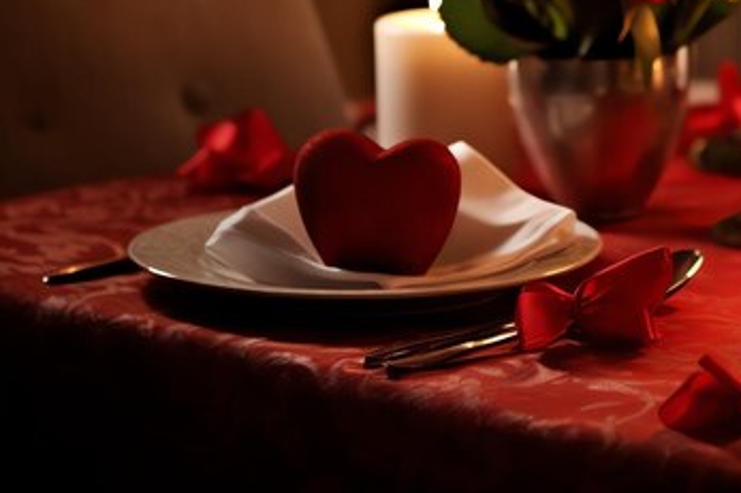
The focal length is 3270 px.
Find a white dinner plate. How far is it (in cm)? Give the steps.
Location: (201, 272)
Opposite edges: (133, 259), (586, 263)
Size in the image = sqrt((586 - 133)^2 + (263 - 259)^2) = 453 px
True size ≈ 26.0 cm
Depth = focal length * true size / size in the image = 3270 * 26.0 / 453 = 187.7 cm
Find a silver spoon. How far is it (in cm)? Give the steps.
Location: (492, 331)
Opposite edges: (368, 366), (701, 263)
Size in the image = sqrt((701 - 368)^2 + (366 - 263)^2) = 349 px
True size ≈ 18.3 cm
Depth = focal length * true size / size in the image = 3270 * 18.3 / 349 = 171.5 cm
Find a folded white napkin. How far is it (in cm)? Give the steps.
Location: (462, 257)
Opposite edges: (206, 252), (573, 218)
Size in the image = sqrt((573 - 206)^2 + (252 - 218)^2) = 369 px
True size ≈ 21.0 cm
Depth = focal length * true size / size in the image = 3270 * 21.0 / 369 = 186.1 cm
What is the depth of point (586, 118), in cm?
201.8
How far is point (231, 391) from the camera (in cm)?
175.5
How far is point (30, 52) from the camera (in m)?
2.44
